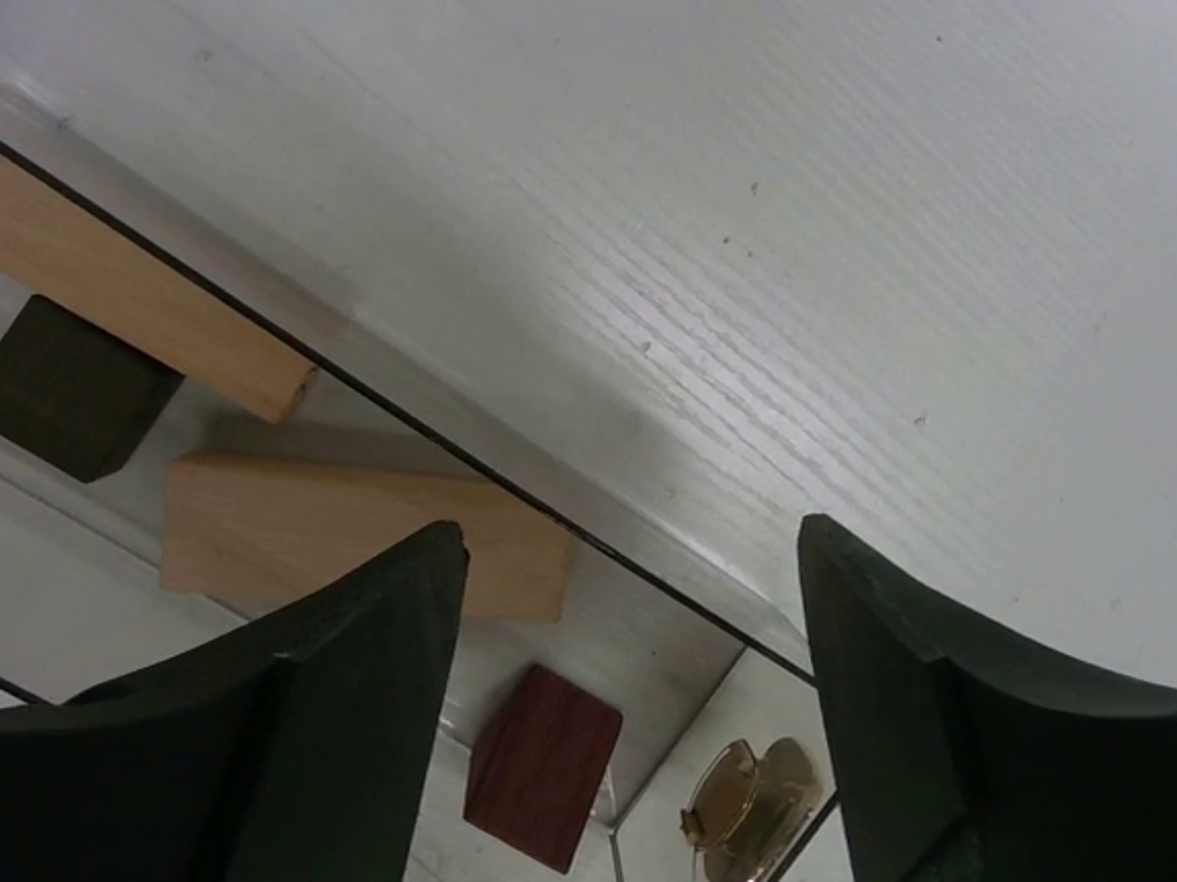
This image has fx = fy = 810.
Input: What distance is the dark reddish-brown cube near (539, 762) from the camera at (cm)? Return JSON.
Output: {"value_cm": 20.1}
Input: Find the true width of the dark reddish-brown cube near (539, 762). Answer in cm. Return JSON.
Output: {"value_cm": 3.3}
